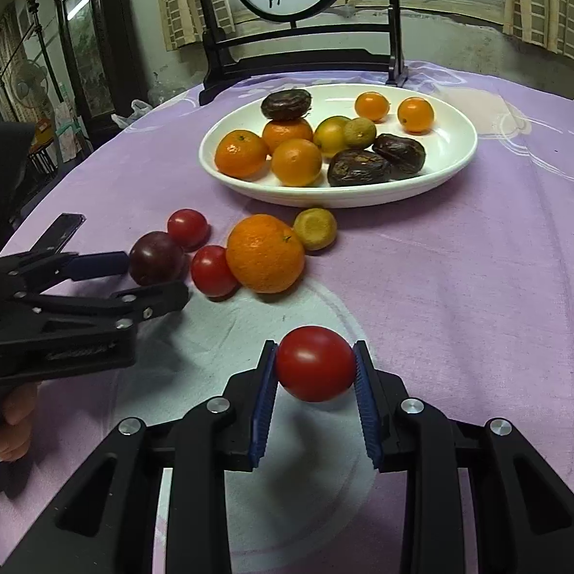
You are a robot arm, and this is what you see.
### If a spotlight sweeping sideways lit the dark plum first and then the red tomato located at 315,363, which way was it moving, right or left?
Right.

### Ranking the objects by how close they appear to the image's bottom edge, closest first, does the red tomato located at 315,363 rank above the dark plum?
Yes.

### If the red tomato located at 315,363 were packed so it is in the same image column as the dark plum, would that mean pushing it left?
Yes.

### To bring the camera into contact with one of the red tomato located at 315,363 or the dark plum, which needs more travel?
The dark plum.

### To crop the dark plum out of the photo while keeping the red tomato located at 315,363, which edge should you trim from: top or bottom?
Top.

